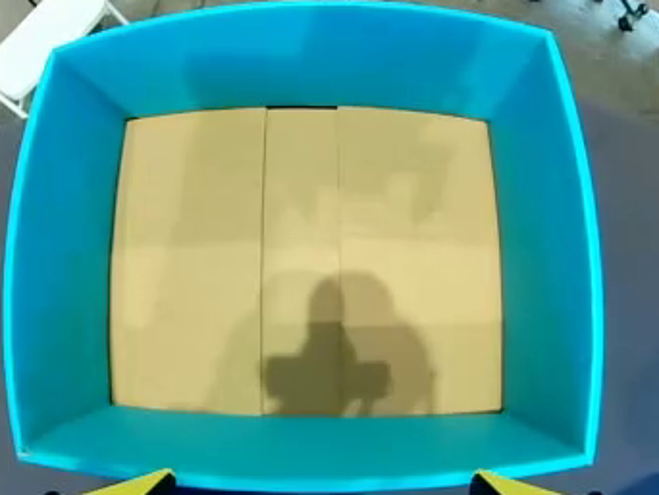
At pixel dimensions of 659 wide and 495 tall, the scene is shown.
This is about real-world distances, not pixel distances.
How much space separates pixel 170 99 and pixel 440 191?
0.847 feet

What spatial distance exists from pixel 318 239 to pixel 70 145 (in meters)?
0.223

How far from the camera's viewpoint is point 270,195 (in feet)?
1.155

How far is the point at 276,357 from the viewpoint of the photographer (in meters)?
0.326

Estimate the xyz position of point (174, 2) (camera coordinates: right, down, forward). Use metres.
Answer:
(-0.596, -1.009, 1.335)

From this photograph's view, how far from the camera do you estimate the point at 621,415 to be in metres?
0.325

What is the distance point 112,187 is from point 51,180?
0.325 feet

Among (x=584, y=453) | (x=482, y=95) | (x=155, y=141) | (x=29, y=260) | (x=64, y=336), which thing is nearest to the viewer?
(x=584, y=453)

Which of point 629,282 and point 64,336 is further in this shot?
point 629,282

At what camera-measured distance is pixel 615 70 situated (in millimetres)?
1335

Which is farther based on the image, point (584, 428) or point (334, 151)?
point (334, 151)

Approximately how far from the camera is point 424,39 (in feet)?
0.868

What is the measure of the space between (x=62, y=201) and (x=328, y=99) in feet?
0.787

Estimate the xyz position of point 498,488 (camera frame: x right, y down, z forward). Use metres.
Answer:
(0.041, 0.055, 0.078)

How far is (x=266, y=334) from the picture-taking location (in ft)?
1.082

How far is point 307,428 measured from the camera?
28.0 cm

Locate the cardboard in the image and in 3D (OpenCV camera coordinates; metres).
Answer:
(289, 199), at (-0.034, -0.042, 0.352)

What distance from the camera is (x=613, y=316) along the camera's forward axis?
0.344m
